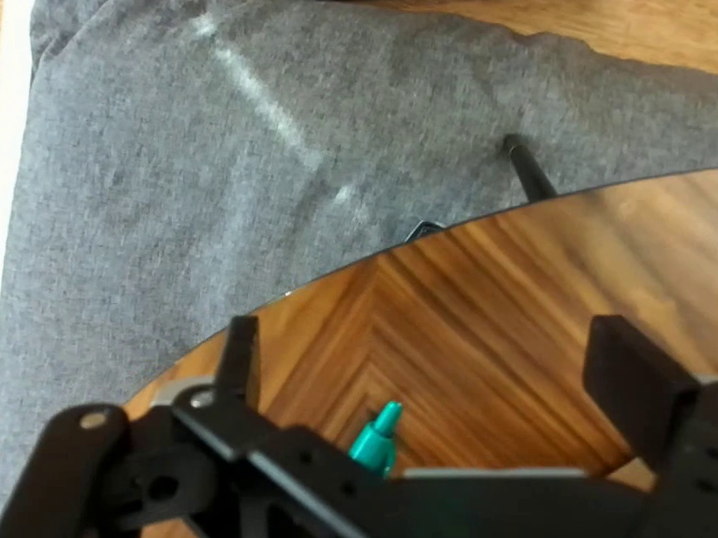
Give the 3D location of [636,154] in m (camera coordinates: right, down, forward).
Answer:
(0.296, -0.123, 0.680)

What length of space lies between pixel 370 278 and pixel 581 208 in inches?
2.66

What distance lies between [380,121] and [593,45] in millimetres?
609

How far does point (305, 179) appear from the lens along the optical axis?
2.078ft

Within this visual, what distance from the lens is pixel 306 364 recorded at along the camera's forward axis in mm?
200

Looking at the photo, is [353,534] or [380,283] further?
[380,283]

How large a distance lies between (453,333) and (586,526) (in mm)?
112

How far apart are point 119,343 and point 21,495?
0.654m

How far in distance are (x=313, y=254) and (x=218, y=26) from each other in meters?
0.272

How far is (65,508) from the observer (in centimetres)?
8.3

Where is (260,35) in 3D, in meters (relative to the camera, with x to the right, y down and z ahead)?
(-0.109, -0.256, 0.659)

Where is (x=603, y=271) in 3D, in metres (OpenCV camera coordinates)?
(0.075, 0.001, 0.196)

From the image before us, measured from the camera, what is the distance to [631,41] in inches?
42.07

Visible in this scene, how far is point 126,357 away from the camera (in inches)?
27.51

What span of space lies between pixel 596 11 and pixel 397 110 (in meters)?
0.601

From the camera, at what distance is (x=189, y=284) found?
26.67 inches

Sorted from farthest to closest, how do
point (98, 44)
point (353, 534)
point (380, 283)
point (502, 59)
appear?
point (502, 59)
point (98, 44)
point (380, 283)
point (353, 534)

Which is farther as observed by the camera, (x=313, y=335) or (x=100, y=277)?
(x=100, y=277)

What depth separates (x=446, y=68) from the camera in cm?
67.5

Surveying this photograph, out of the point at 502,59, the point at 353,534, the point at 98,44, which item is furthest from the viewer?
the point at 502,59

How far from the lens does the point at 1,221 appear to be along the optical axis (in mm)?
700

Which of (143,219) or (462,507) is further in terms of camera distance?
(143,219)

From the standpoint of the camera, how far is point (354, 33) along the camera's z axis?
67.4cm
